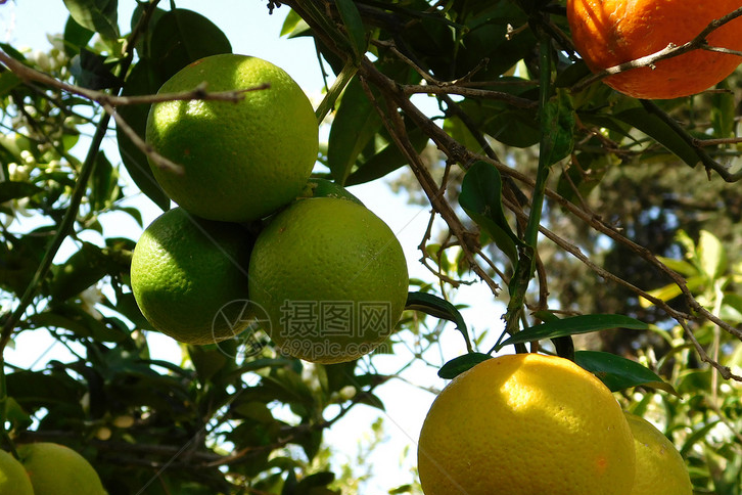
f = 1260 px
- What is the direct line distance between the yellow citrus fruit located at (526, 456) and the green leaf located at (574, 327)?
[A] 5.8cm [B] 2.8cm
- A
